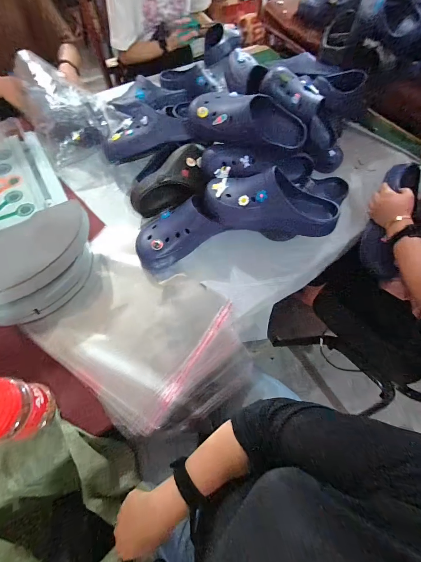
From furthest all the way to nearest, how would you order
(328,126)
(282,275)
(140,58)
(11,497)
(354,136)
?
(140,58) → (354,136) → (328,126) → (282,275) → (11,497)

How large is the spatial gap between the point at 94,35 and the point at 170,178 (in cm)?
114.0

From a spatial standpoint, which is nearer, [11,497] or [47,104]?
[11,497]

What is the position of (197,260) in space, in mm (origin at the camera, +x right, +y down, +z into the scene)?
(-30, -49, 615)

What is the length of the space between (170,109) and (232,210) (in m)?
0.392

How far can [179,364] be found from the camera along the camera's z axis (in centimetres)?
53.2

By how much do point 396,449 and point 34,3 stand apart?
1436 millimetres

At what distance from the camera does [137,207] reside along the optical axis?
2.116ft

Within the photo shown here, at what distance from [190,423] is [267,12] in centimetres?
143.8

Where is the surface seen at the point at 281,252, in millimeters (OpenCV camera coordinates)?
(171, -68, 622)

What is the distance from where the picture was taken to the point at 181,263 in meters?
0.616

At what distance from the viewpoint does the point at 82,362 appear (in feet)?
1.684

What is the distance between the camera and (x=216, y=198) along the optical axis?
23.64 inches

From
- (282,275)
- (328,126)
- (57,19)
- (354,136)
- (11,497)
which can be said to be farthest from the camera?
(57,19)

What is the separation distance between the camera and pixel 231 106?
58.0 cm

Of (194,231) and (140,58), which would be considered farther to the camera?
(140,58)

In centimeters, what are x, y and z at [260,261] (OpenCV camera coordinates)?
(12.1, -4.8, 61.6)

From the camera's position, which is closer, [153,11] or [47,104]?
[47,104]

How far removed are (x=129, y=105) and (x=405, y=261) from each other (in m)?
0.870

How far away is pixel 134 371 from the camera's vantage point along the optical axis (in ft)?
1.716

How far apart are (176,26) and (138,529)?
1430 millimetres

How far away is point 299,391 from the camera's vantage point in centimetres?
111.2

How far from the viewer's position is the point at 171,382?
1.684 feet
